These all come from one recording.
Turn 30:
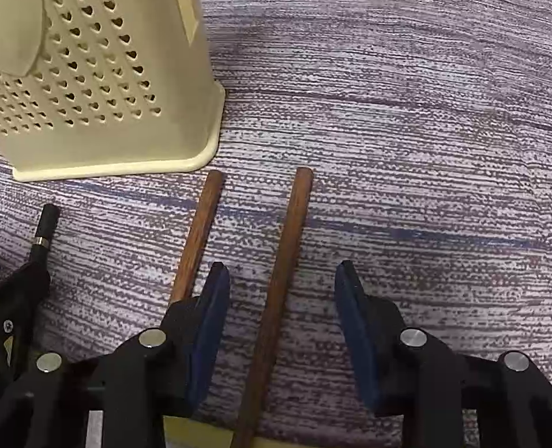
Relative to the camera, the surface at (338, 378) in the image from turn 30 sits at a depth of 11.3 centimeters.
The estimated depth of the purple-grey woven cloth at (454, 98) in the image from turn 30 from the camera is 16.9 centimeters.
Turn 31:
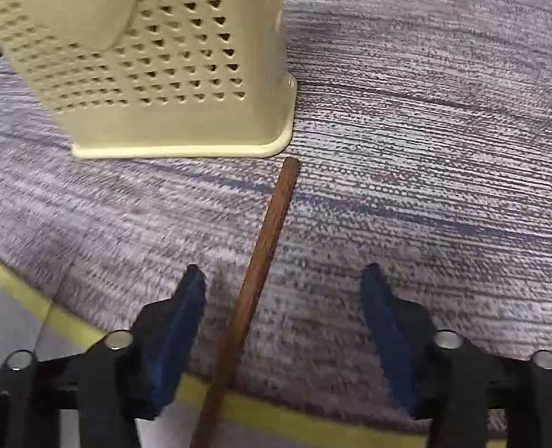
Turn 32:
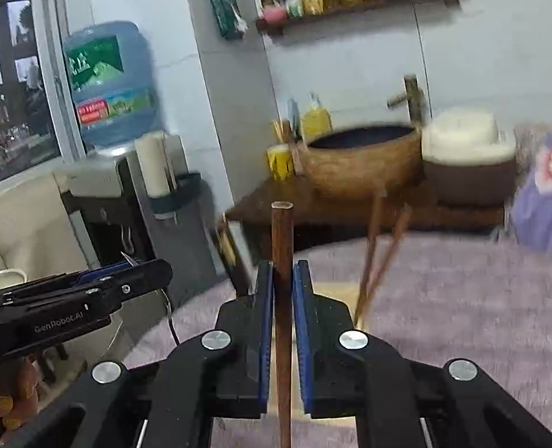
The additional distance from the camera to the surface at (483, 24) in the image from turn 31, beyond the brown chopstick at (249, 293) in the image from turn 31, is 7.3 centimeters.
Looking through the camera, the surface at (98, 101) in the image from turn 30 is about 12.3 centimeters away.
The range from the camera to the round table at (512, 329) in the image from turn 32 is 39.0 centimeters.
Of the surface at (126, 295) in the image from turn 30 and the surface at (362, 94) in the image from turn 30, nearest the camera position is the surface at (126, 295) in the image from turn 30.
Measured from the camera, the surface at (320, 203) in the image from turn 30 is 14.6 centimeters away.
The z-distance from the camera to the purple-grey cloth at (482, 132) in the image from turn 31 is 15.5 centimeters.
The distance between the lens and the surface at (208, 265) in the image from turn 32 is 129.2 centimeters.
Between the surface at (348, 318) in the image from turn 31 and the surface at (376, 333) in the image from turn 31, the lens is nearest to the surface at (376, 333) in the image from turn 31.
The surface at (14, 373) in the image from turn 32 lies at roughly 14.5 centimeters from the camera.
